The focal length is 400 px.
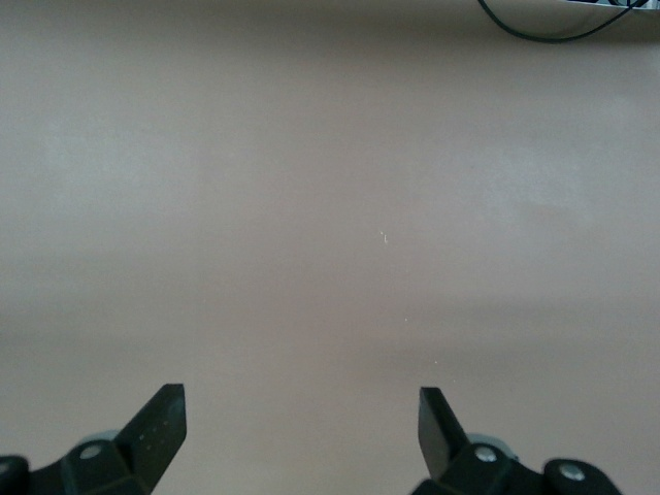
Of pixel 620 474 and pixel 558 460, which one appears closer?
pixel 558 460

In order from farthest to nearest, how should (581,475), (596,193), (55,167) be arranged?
1. (596,193)
2. (55,167)
3. (581,475)

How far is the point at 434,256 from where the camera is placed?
22.69 inches

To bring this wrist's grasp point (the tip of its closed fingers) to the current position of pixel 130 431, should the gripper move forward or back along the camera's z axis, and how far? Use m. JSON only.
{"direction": "back", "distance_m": 0.048}

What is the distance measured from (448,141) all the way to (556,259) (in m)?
0.239

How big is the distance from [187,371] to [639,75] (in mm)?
781

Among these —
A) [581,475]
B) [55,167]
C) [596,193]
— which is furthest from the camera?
[596,193]

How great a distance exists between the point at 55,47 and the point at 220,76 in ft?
0.710

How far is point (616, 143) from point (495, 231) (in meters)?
0.222

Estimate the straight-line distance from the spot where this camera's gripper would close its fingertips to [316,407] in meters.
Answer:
0.448

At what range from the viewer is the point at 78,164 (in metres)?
0.534

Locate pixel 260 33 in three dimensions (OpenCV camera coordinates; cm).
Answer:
(-9.8, -29.3, 53.8)

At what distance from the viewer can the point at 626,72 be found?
0.575 m

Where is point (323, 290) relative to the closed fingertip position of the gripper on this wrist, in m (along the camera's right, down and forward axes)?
(-0.003, -0.001, 0.405)

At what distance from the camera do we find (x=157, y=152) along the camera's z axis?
540 millimetres

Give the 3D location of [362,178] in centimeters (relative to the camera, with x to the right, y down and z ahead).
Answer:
(4.2, -9.9, 56.2)

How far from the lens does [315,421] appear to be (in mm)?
579

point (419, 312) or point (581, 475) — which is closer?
point (581, 475)

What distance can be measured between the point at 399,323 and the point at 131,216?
1.326 feet

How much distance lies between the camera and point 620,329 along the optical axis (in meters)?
0.603

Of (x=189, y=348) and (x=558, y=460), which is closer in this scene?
(x=558, y=460)

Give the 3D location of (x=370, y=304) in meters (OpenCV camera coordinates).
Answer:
(0.055, 0.080, 0.575)

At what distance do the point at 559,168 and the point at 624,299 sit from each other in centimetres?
22.5

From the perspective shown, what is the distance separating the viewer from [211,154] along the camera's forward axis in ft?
1.788

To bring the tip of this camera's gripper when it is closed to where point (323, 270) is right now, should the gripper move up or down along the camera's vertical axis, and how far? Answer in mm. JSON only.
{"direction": "up", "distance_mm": 29}

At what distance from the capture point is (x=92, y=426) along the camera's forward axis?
55.8cm

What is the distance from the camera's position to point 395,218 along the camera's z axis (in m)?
0.569
